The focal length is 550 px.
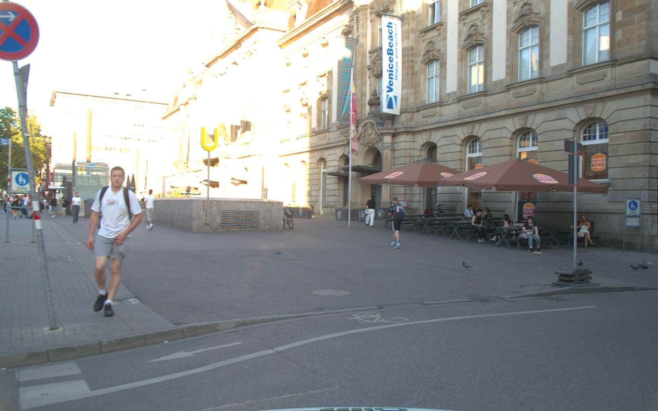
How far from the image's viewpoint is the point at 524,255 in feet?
58.7

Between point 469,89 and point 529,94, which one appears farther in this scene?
point 469,89

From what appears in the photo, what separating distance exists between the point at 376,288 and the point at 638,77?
59.3ft

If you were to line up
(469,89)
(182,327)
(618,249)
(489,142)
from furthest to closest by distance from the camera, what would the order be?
(469,89), (489,142), (618,249), (182,327)

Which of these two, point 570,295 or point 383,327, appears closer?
point 383,327

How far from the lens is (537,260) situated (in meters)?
17.2

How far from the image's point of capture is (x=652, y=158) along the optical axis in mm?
22267

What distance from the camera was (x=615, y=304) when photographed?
31.3ft

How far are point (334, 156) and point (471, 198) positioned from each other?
13.9 meters

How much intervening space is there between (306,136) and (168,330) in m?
44.3

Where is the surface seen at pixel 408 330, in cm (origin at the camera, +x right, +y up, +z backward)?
(93, -154, -699)

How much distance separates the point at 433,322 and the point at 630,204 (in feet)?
58.2

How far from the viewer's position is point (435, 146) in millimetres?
35181

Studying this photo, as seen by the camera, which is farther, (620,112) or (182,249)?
(620,112)

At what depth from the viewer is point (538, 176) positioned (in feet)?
71.9

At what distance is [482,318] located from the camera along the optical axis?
792 cm

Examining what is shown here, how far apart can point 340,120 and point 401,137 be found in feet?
20.6

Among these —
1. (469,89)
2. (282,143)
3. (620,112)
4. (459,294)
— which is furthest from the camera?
(282,143)

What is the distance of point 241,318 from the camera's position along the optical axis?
730 centimetres

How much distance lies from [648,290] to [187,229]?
19.3 m

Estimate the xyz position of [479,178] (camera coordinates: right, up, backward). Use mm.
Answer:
(5865, 894, -22370)

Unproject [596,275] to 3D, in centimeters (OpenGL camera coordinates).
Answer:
(642, -171, -1354)

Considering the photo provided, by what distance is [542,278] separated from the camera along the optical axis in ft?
40.5
